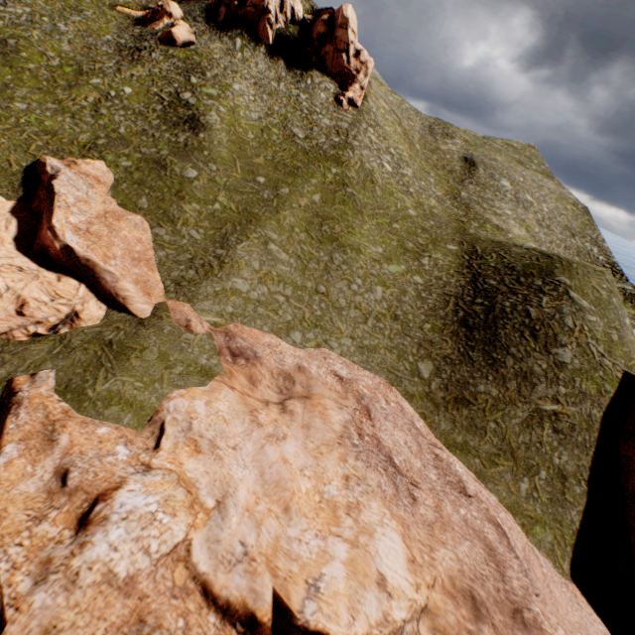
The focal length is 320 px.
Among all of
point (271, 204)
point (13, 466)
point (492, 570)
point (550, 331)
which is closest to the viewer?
point (13, 466)

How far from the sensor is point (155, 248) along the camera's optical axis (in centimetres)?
2406

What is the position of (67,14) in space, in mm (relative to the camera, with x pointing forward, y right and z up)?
(39344, -30922, 37561)

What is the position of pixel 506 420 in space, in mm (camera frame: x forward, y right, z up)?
(22641, 13478, -7323)

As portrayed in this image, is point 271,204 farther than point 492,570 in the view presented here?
Yes

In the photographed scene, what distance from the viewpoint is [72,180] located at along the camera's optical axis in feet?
79.0

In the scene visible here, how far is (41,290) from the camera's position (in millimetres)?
19250

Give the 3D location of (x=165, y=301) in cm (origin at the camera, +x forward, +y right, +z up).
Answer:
(2116, -1015, 109)

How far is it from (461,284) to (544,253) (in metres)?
9.20

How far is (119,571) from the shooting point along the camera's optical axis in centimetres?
1116

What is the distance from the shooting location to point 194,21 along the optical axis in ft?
139

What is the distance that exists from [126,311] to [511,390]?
2747cm

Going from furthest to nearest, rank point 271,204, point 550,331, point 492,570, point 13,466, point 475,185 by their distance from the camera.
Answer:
point 475,185 → point 271,204 → point 550,331 → point 492,570 → point 13,466

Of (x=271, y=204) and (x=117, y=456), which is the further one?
(x=271, y=204)

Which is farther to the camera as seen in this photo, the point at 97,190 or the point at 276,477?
the point at 97,190

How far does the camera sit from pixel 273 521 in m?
14.3

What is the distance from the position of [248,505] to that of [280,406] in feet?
18.8

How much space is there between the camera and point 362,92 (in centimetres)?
4562

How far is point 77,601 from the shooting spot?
10.2 metres

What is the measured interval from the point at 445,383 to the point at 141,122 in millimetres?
37814

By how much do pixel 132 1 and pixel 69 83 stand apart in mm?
24178

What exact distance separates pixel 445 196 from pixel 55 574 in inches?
1991

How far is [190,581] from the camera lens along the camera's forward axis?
12.2m
